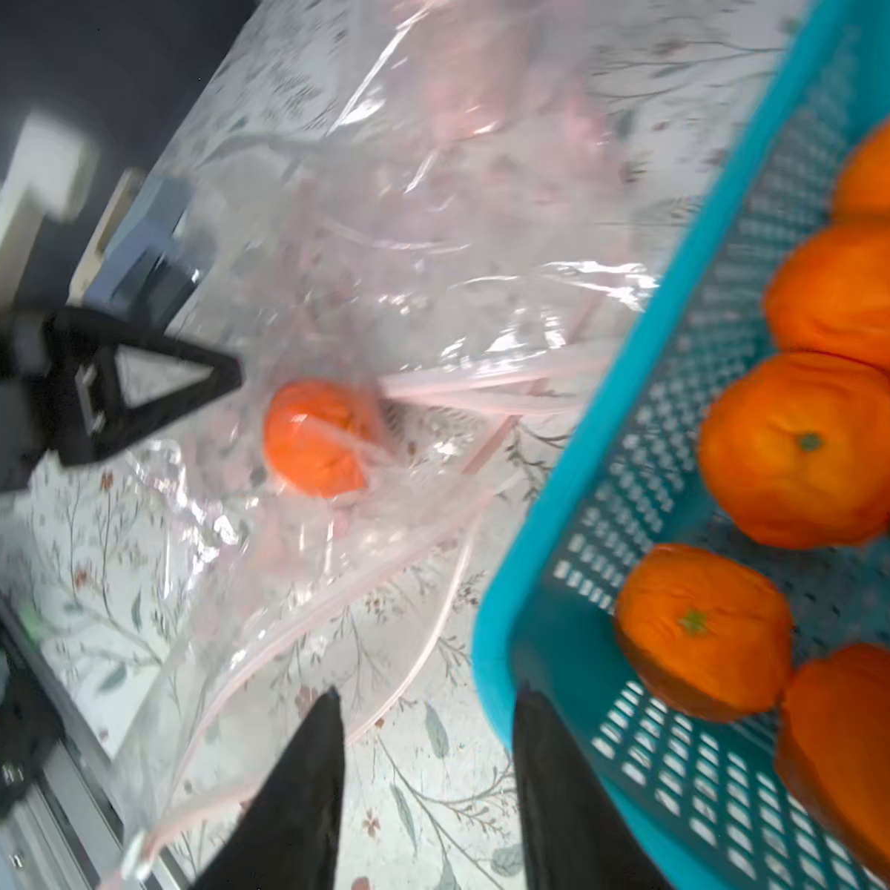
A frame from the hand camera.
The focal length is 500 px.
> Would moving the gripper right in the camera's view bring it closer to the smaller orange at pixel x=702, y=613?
yes
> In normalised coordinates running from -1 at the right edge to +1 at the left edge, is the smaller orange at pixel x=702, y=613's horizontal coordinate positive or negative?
negative
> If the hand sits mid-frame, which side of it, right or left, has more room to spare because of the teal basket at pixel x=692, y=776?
left
